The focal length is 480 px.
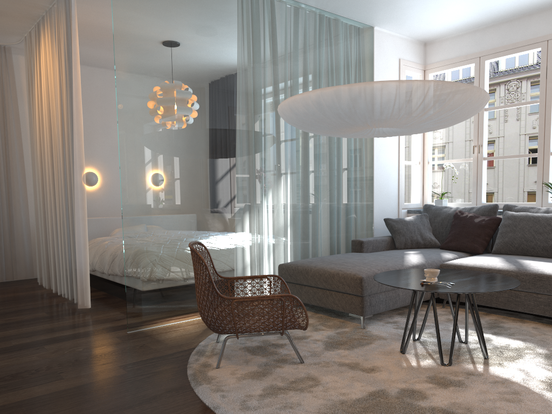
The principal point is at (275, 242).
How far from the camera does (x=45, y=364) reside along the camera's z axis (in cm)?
290

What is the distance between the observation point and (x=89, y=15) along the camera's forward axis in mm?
4653

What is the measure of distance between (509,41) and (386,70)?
127cm

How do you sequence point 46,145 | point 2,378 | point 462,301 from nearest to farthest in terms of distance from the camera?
point 2,378 → point 462,301 → point 46,145

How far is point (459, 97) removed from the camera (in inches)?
113

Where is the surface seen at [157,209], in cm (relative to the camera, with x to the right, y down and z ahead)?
(-91, -25, 365)

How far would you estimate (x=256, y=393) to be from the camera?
240 centimetres

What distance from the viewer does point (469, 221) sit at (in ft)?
15.1

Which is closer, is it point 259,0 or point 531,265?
point 531,265

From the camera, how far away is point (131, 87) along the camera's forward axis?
11.4ft

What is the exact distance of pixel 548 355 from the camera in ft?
9.45

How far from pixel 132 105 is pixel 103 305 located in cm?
198

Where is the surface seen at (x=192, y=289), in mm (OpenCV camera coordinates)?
(-684, 383, 3891)

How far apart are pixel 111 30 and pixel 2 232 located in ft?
8.64

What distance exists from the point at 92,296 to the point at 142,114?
7.34ft

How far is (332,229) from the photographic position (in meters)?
4.90

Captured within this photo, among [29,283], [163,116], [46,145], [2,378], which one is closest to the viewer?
[2,378]

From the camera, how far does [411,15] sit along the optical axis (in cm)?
481

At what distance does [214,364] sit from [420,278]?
4.45 feet

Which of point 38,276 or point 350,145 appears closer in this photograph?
point 350,145

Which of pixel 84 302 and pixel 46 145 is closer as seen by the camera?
pixel 84 302

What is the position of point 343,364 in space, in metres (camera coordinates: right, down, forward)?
(0.40, 0.71, 2.79)

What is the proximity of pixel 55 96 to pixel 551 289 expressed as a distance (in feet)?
14.8
